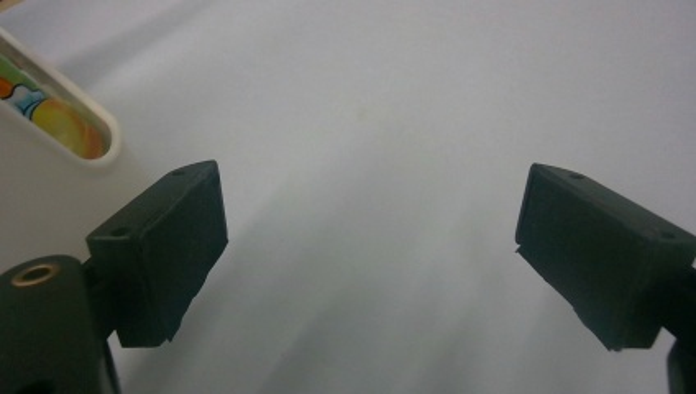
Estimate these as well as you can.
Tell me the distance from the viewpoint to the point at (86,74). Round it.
23 centimetres
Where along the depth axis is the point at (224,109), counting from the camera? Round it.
20 centimetres
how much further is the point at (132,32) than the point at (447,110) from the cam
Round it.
8 centimetres
